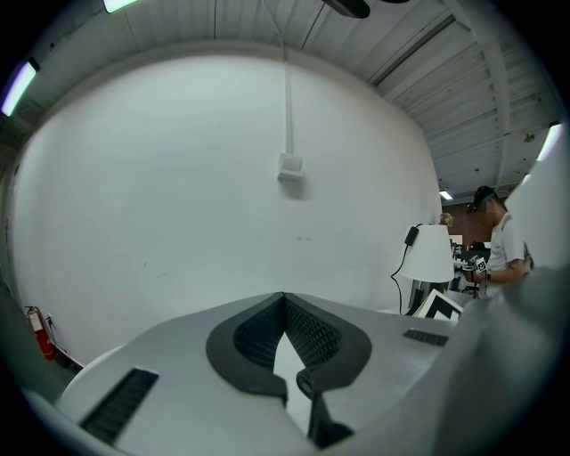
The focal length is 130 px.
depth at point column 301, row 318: 8.3 cm
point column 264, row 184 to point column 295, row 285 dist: 38.6 cm
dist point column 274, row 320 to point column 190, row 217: 43.9 cm
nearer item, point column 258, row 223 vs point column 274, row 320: point column 274, row 320
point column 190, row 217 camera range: 38.8 cm
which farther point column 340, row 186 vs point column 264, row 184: point column 340, row 186
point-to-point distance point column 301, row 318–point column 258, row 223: 39.0 cm
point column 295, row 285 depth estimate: 48.0 cm
